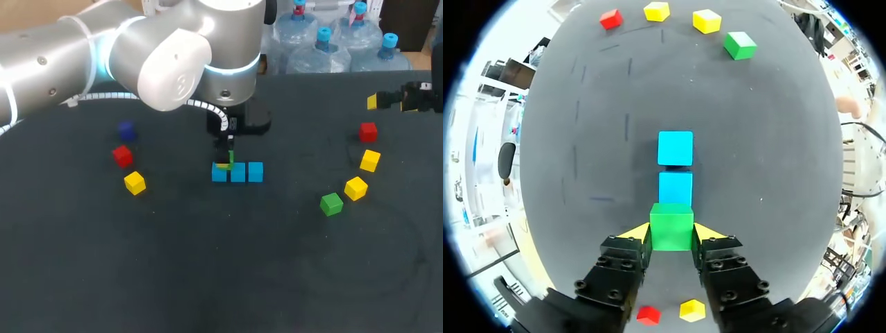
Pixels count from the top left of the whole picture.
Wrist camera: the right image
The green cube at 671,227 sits 9.5 centimetres from the camera.
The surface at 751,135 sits 14.4 centimetres from the camera.
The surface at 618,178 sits 16.4 centimetres from the camera.
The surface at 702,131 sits 15.1 centimetres from the camera.
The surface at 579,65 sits 16.5 centimetres from the camera.
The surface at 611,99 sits 16.1 centimetres from the camera.
